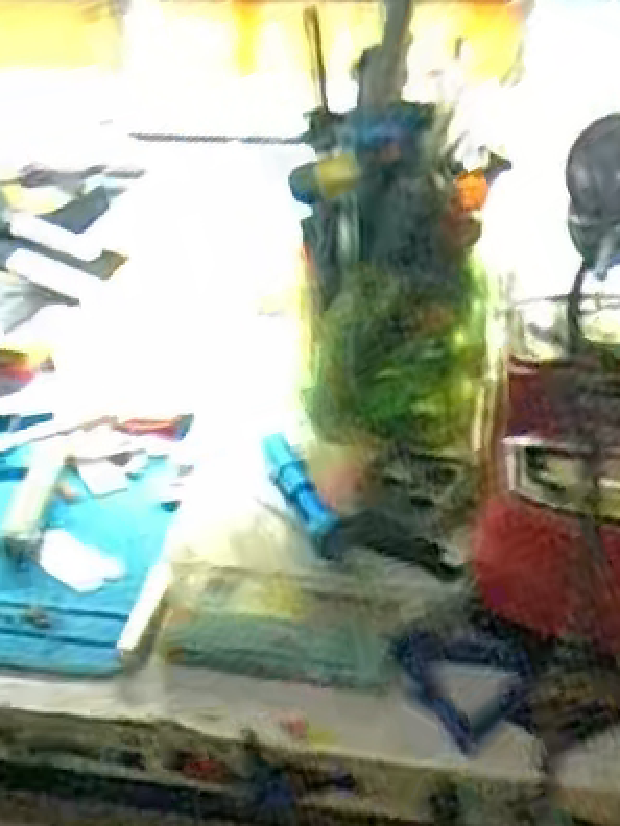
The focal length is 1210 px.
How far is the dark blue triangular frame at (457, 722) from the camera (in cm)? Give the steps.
Edge pixels: (395, 662), (530, 663)
Real span ≈ 4.5 cm
Span in the image = sqrt((530 - 395)^2 + (663 - 662)^2) = 135 px
Depth = focal length * real span / span in the image = 1210 * 4.5 / 135 = 40.3 cm
